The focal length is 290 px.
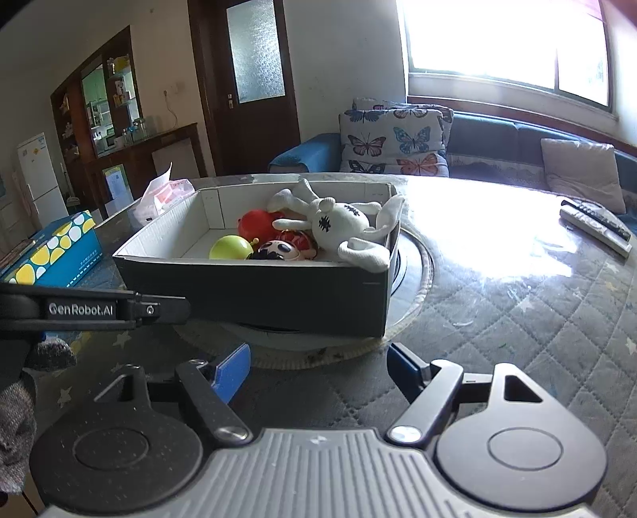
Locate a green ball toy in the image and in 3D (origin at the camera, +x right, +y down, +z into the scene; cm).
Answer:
(230, 247), at (-9.1, -2.8, 29.7)

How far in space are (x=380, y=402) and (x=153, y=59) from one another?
310.5cm

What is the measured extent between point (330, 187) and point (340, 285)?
0.630 feet

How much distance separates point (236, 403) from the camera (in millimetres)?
199

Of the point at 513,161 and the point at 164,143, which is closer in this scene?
the point at 513,161

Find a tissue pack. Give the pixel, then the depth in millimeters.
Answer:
(163, 195), 486 millimeters

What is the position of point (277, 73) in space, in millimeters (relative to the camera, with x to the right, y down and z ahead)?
(-340, -1680, 2032)

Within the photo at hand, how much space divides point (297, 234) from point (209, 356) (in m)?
0.15

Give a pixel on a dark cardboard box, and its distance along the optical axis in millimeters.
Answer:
[279, 291], 219 millimeters

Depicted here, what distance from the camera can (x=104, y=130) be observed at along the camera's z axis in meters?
3.20

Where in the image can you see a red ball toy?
(255, 221)

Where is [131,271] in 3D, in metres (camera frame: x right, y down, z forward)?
(-0.188, -0.003, 0.253)

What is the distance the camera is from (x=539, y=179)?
54.49 inches

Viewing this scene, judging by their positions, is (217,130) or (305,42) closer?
(305,42)

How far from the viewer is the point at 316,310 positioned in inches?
8.86

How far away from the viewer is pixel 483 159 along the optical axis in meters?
1.51

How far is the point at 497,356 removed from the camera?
199 millimetres

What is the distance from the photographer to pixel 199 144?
7.402 feet

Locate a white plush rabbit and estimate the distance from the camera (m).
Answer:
(342, 223), 0.248 m

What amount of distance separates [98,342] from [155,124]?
283.1cm

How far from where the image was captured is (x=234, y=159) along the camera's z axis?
2442 millimetres

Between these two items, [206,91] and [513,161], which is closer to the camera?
[513,161]

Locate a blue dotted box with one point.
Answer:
(56, 251)
